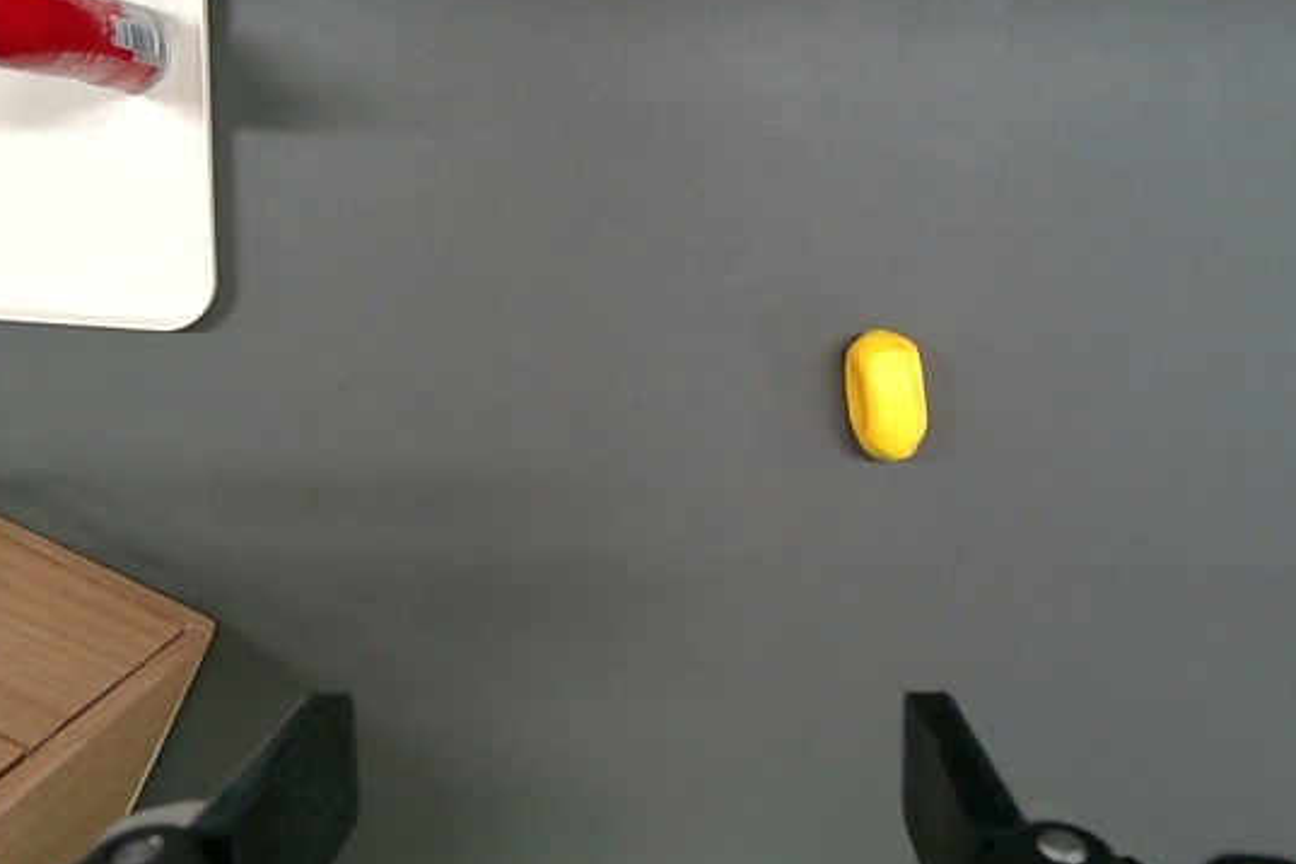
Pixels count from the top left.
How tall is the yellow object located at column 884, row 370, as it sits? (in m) roughly 0.047 m
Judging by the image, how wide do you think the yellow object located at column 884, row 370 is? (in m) roughly 0.047 m
